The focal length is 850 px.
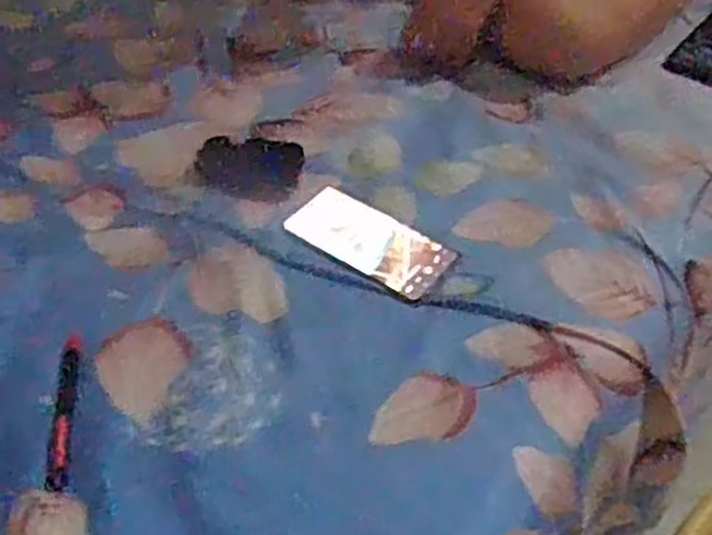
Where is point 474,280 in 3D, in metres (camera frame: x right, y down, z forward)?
(0.107, 0.011, 0.768)

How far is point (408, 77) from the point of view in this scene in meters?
1.007

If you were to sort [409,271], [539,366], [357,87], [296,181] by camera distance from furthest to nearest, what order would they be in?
[357,87] > [296,181] > [409,271] > [539,366]

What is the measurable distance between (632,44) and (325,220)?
1.494 ft

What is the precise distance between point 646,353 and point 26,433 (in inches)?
20.30

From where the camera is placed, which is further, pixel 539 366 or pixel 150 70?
pixel 150 70

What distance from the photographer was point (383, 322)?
2.416 feet

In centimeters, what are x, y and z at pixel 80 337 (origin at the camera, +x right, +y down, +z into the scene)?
(-23.6, 6.0, 73.6)

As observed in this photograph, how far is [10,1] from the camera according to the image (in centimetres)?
112.8

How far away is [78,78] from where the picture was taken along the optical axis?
1.022m

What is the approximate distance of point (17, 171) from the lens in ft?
2.955

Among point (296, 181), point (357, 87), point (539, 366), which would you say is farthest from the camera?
point (357, 87)

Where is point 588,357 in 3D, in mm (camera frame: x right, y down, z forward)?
(195, 75, 710)

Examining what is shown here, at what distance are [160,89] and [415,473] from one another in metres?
0.589

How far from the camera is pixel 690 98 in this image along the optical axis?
0.923m

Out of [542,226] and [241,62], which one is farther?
[241,62]

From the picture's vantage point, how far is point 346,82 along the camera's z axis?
1001mm

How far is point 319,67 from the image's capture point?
101.5cm

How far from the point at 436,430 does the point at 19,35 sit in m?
0.760

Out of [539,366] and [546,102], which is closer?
[539,366]

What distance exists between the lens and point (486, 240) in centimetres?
80.9

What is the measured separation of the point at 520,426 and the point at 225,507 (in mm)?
233

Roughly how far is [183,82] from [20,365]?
44.3 cm
